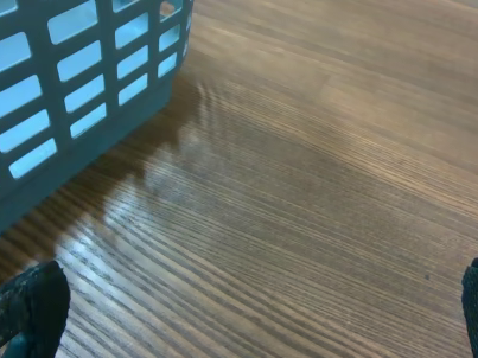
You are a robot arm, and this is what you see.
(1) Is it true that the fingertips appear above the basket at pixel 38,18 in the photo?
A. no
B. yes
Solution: A
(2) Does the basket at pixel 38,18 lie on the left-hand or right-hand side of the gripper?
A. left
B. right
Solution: A
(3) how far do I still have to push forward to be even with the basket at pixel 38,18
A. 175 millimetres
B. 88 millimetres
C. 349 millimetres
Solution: B
